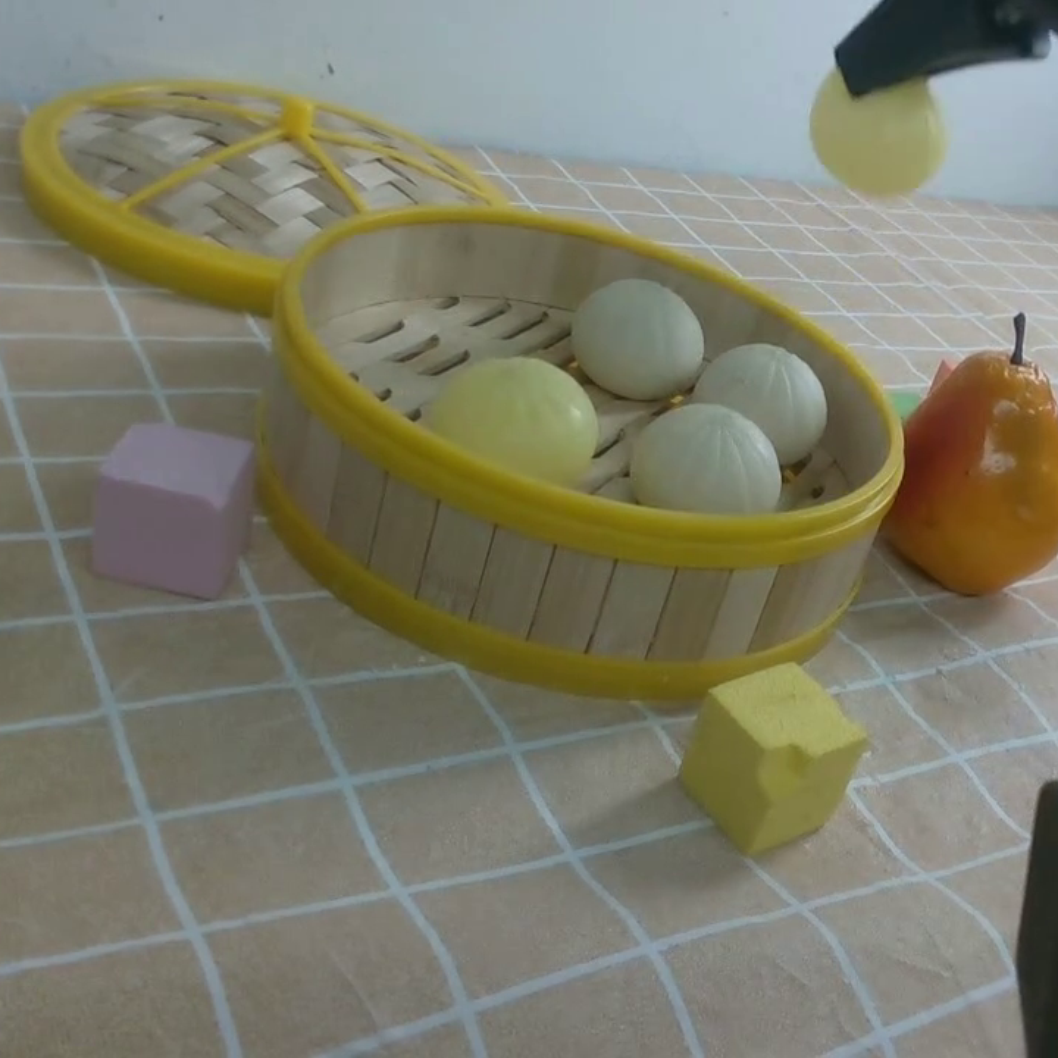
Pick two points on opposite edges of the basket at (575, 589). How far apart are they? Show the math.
True span: about 19.7 cm
Edge pixels: (276, 360), (867, 557)
Span in the image = sqrt((867 - 276)^2 + (557 - 360)^2) = 623 px
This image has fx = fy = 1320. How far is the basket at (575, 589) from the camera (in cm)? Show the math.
Depth = focal length * true span / span in the image = 1320 * 19.7 / 623 = 41.7 cm
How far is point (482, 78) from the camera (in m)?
0.770
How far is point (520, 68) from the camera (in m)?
0.780
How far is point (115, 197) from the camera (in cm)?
54.4
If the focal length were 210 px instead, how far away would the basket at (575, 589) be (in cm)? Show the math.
Depth = focal length * true span / span in the image = 210 * 19.7 / 623 = 6.6 cm
